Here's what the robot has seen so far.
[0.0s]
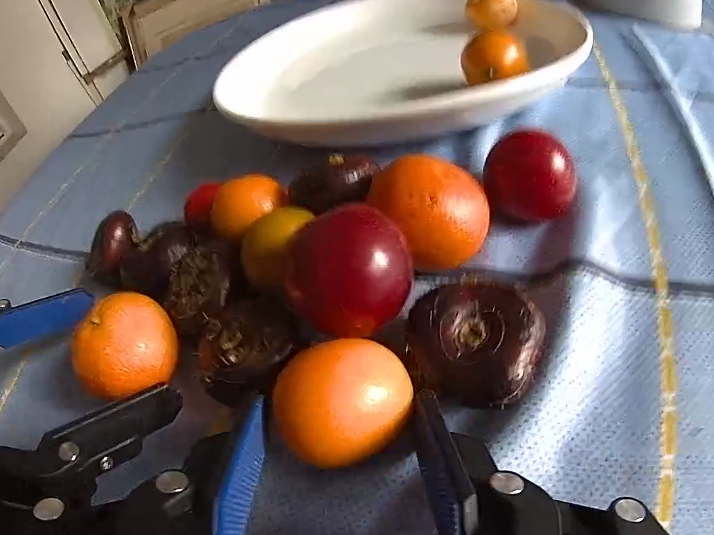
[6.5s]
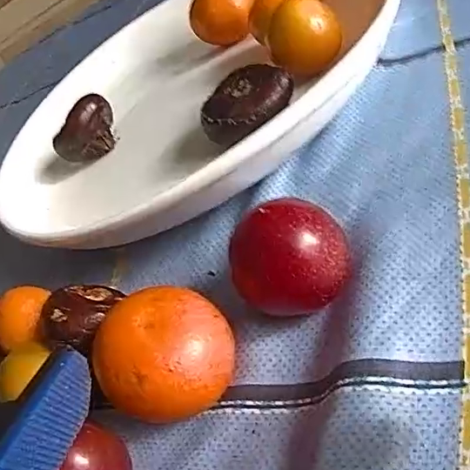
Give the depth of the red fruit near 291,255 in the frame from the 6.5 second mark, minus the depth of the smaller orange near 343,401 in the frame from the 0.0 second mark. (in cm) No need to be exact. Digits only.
5
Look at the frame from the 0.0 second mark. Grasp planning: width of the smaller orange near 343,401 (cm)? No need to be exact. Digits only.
4
